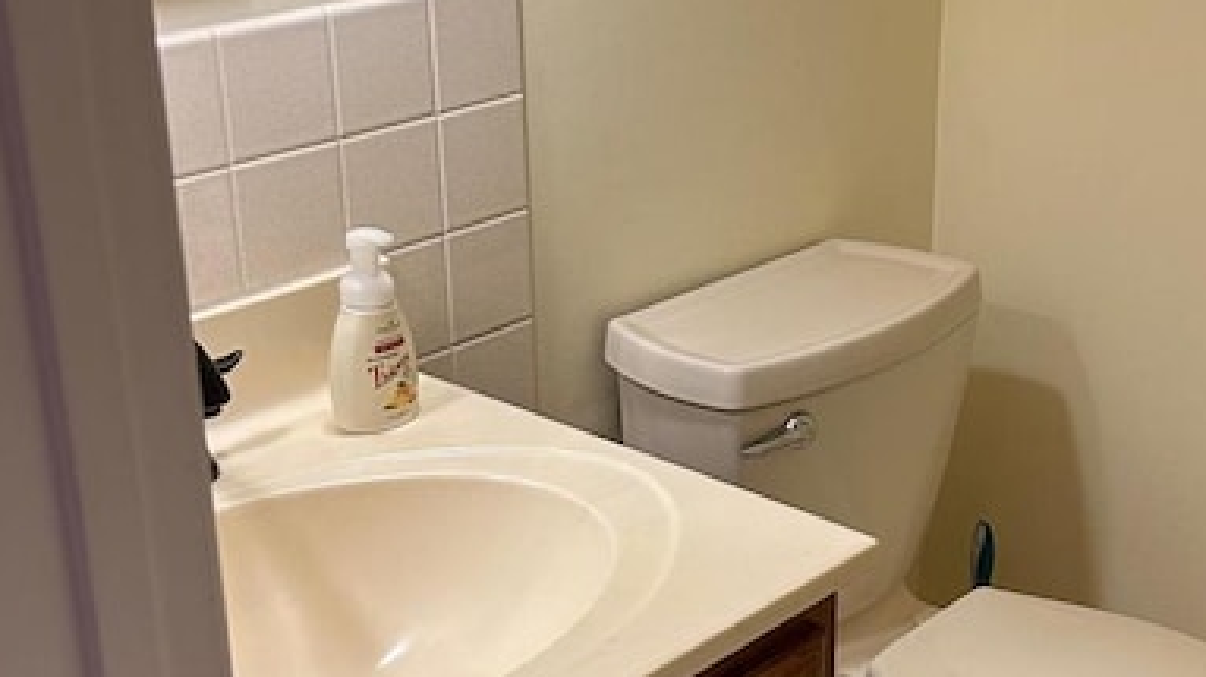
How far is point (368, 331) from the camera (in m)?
1.70
